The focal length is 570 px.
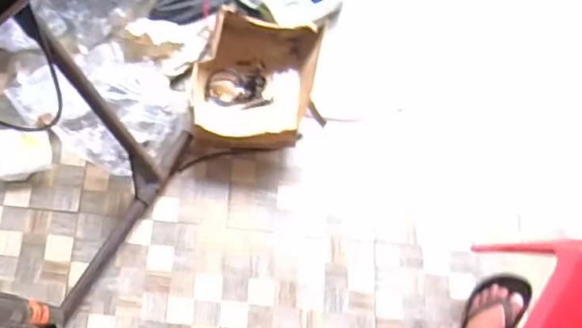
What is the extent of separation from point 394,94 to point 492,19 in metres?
0.43

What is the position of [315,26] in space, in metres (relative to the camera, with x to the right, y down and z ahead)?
(0.056, -0.384, 1.686)

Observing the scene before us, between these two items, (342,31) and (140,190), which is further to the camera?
(342,31)

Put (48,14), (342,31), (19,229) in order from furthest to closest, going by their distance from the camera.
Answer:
(342,31), (48,14), (19,229)

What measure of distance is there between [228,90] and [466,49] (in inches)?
30.69

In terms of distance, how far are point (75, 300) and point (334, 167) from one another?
790 mm

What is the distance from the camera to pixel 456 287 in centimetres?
156.3

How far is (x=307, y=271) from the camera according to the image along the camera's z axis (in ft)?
4.93

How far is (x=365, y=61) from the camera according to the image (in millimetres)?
1827

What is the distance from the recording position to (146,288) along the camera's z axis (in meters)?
1.39

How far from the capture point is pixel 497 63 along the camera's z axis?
193.1cm

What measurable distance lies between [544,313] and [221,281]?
0.72 meters

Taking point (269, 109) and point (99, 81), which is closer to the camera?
point (99, 81)

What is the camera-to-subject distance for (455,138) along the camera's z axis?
1.79 meters

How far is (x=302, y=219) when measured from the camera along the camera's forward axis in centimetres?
155.1

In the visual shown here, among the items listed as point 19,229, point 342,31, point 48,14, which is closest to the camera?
point 19,229

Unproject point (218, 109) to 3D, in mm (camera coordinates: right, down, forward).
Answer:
(-205, -148, 1569)

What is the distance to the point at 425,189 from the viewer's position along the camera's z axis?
1.68m

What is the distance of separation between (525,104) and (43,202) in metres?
1.46

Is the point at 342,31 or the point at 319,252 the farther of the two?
the point at 342,31

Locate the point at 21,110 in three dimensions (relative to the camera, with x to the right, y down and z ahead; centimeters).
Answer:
(-73.6, -15.0, 146.3)

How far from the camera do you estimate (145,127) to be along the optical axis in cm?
150.7

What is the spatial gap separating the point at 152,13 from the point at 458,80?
951mm
